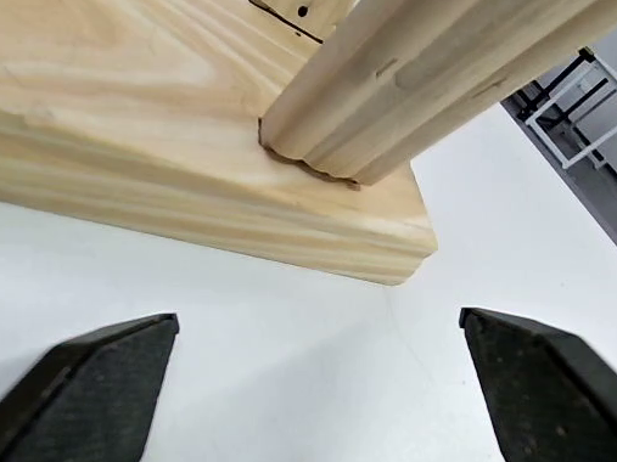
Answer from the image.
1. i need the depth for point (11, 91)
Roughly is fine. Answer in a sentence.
It's roughly 93mm from the lens.
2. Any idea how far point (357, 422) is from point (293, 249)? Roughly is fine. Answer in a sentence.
It comes to 64mm.
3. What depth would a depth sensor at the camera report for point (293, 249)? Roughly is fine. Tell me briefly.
Looks like 137mm.
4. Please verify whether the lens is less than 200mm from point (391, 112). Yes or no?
yes
